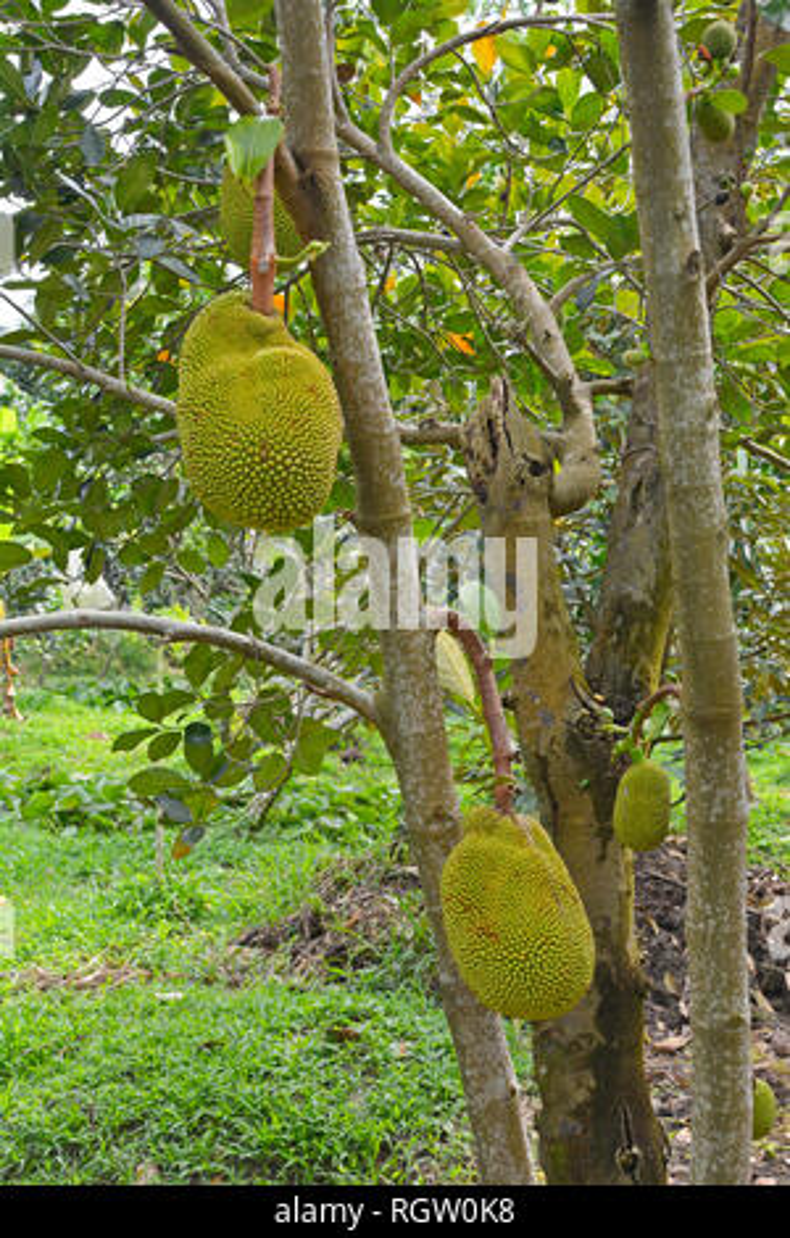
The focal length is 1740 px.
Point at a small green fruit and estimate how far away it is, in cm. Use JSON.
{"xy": [643, 807], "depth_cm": 299.7}
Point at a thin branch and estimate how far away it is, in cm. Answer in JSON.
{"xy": [464, 40], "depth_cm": 343.0}
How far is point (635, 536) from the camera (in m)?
3.557
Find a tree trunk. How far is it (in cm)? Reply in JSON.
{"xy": [578, 828], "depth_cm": 324.0}
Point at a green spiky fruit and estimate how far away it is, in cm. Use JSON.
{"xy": [256, 417], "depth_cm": 233.1}
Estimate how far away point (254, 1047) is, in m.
4.941
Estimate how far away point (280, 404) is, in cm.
234.3
